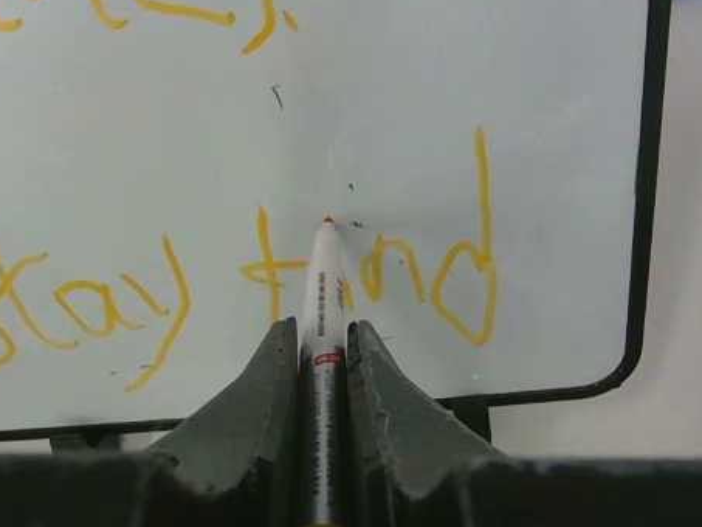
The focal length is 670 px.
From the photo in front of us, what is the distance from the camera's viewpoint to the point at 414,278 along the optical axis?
0.234 metres

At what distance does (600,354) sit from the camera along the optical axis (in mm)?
248

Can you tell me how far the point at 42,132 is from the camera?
0.693ft

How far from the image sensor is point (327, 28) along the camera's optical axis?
0.191 meters

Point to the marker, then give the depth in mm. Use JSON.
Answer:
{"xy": [324, 303], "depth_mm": 155}

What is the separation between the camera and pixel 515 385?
0.258 meters

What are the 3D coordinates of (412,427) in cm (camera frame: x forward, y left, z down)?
(8.7, -0.8, 2.1)

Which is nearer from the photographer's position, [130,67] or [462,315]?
[130,67]

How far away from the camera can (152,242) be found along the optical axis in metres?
0.232

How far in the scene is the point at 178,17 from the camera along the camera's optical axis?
7.52 inches

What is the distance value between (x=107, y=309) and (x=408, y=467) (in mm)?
201

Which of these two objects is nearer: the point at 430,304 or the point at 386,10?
the point at 386,10

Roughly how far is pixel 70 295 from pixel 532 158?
0.558 feet

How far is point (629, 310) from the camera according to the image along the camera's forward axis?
0.778 ft

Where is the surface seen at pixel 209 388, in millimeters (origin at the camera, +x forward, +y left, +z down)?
(265, 56, 50)

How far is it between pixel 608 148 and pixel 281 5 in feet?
0.350

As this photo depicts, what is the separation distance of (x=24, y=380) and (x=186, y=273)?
9.1cm

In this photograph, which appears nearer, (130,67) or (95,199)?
(130,67)
